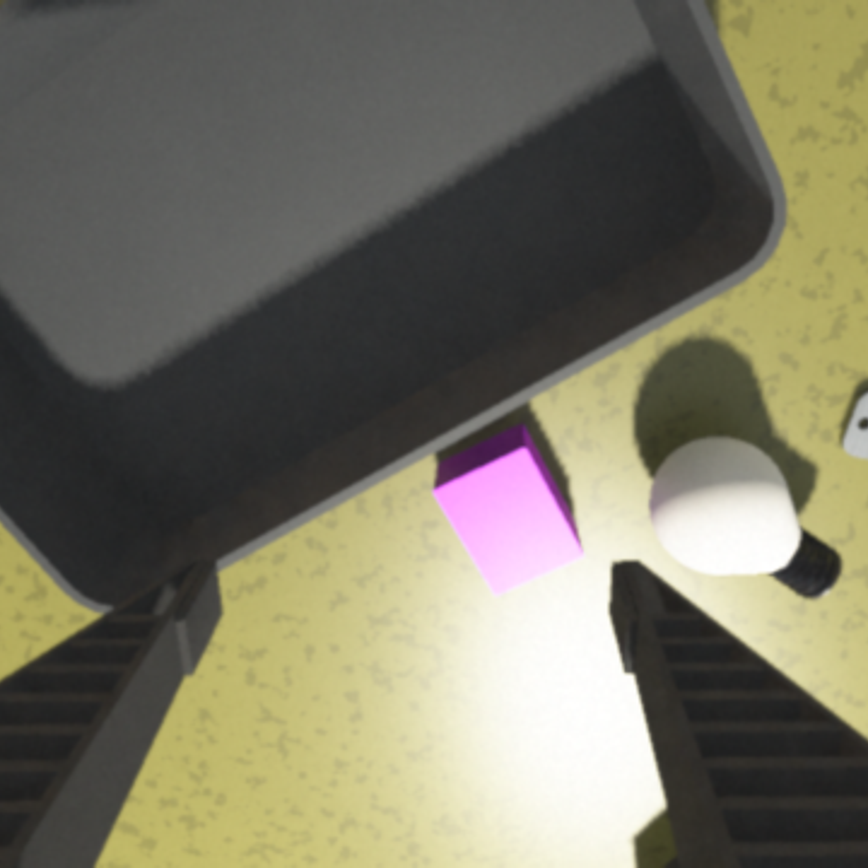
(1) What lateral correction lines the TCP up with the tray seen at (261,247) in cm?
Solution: 4.6 cm to the left
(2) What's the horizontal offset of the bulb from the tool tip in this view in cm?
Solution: 7.6 cm to the right
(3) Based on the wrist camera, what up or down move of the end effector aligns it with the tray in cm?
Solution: 3.8 cm up
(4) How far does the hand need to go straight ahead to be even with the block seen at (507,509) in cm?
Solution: 8.8 cm
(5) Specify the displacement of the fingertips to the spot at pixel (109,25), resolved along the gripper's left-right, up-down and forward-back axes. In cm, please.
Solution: 7.4 cm to the left, 9.0 cm up, 9.6 cm forward
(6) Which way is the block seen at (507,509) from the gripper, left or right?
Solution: Right
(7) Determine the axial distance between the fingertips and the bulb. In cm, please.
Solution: 6.9 cm
